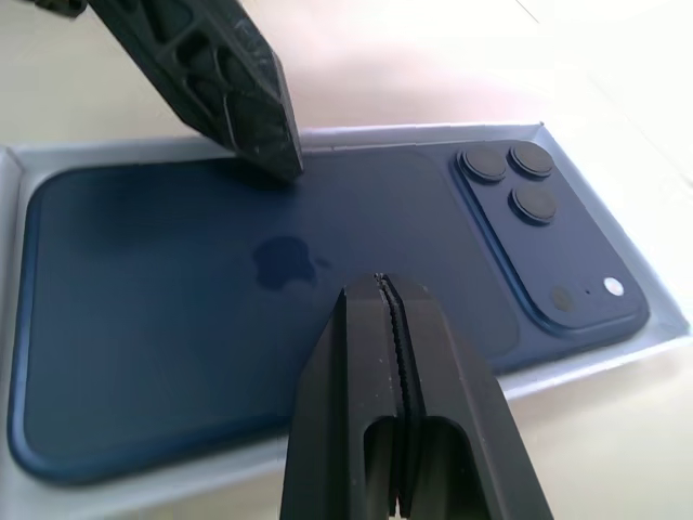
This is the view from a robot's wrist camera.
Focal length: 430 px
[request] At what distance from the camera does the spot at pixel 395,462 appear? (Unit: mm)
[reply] 61 mm
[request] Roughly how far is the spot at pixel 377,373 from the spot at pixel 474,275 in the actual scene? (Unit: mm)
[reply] 60 mm
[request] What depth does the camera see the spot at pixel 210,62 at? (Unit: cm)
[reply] 9.6 cm
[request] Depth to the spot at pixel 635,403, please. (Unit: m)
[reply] 0.120 m
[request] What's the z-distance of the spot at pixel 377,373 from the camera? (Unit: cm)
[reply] 6.3 cm
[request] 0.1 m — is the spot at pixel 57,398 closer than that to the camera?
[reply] Yes
